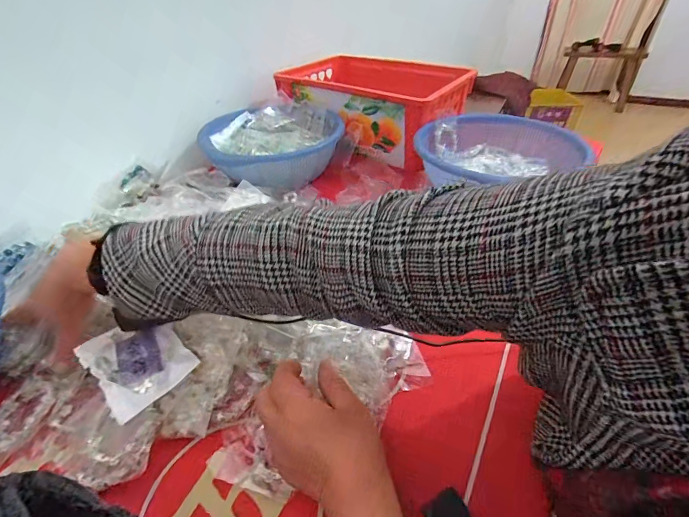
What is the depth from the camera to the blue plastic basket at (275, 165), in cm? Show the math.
Edge pixels: (197, 134), (342, 136)
Real size across the line of sight ~ 28.1 cm
Apparent size = sqrt((342 - 197)**2 + (136 - 134)**2) = 145 px
Focal length ~ 350 px
Depth = focal length * real size / apparent size = 350 * 28.1 / 145 = 67.8 cm
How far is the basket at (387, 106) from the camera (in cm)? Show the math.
Edge pixels: (273, 75), (468, 96)
Real size across the line of sight ~ 44.4 cm
Apparent size = sqrt((468 - 273)**2 + (96 - 75)**2) = 196 px
Depth = focal length * real size / apparent size = 350 * 44.4 / 196 = 79.3 cm
